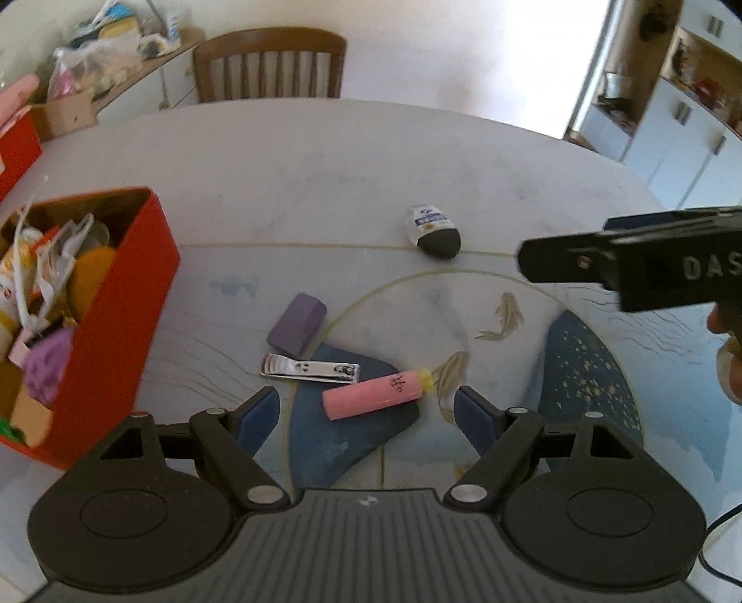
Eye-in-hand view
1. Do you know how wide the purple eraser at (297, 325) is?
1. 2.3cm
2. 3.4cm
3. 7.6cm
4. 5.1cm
1. 2.3cm
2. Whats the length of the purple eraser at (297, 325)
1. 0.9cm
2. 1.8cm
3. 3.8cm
3. 3.8cm
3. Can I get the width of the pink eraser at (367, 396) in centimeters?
1.6cm
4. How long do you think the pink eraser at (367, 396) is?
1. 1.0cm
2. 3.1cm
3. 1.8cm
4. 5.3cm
4. 5.3cm
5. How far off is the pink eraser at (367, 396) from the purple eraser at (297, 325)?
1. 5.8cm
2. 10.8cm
1. 5.8cm
